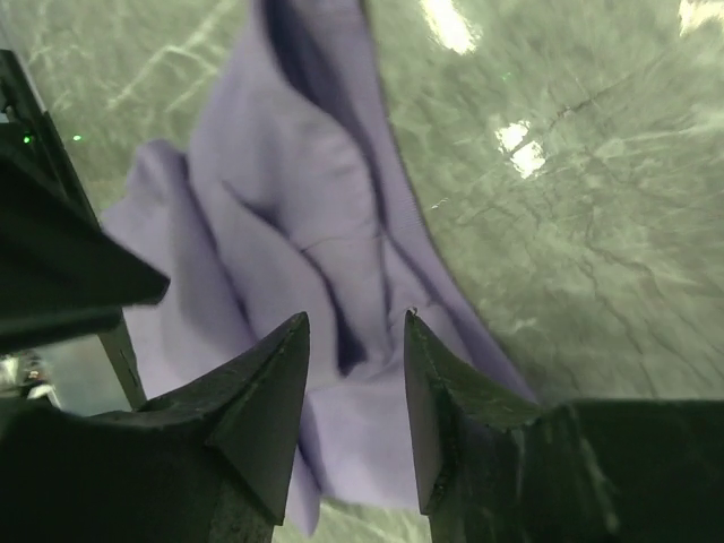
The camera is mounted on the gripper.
depth to point (487, 179) ... 15 cm
depth to point (334, 36) ... 18 cm
depth to point (606, 213) ... 13 cm
